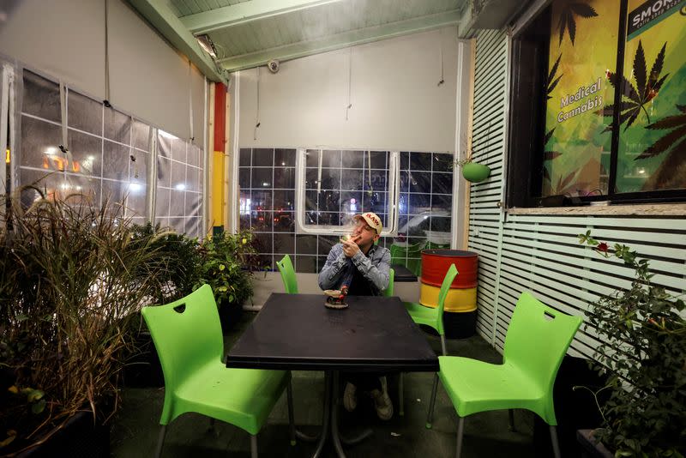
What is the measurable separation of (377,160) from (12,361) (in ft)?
12.7

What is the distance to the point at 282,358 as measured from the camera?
1.23m

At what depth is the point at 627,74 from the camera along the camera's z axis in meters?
2.10

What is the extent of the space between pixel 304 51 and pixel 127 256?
3.66m

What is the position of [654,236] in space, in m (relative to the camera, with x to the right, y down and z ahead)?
(1.64, 0.04, 1.64)

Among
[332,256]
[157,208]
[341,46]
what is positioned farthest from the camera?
[341,46]

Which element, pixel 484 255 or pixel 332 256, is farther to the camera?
pixel 484 255

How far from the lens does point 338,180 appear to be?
4.34 meters

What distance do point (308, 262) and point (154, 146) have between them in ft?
7.60

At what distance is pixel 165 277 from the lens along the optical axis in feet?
7.84

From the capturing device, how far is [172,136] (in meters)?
3.55

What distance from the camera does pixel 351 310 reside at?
6.20 ft

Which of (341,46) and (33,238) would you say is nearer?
(33,238)

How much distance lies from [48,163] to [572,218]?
3.71m

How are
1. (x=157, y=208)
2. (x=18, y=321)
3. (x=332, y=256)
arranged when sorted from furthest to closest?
(x=157, y=208) → (x=332, y=256) → (x=18, y=321)

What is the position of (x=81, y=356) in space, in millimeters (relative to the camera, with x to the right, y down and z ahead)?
(-1164, 568, 1383)

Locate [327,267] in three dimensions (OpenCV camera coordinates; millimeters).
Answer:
(-125, 300, 2438)

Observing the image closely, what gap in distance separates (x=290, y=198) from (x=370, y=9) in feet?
8.34

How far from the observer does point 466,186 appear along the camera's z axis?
4285mm

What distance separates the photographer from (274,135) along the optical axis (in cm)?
435

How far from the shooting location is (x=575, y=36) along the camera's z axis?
8.67 feet

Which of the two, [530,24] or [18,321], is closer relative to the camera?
[18,321]

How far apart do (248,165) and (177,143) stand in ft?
3.16
